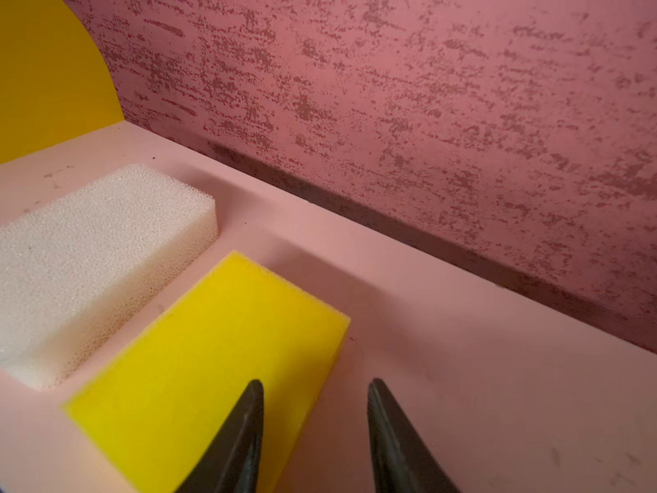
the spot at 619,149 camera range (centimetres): 21.7
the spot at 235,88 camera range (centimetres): 31.8
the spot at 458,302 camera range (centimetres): 18.3
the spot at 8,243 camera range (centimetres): 11.9
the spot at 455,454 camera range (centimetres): 12.6
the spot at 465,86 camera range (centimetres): 22.9
